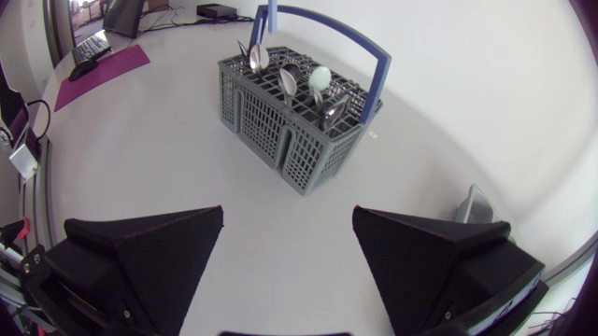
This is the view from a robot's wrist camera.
[request] Checking: how far is pixel x=467, y=182 from my camera right now, in mm?
[reply] Approx. 411 mm
[request] What is the true 3D distance from pixel x=207, y=152 to pixel x=252, y=299, in mm?
[reply] Approx. 226 mm
[request] Depth of pixel x=420, y=44 from the viewer, in mm?
[reply] Approx. 473 mm
[request] Tell me which of pixel x=317, y=211 and pixel x=252, y=299 is more distant from the lens.
[reply] Pixel x=317, y=211
[request] From this vantage point, how far off is pixel x=207, y=152, in mm?
[reply] Approx. 322 mm
[request] For this image, determine the depth of pixel x=371, y=312. Use mm.
[reply] Approx. 204 mm
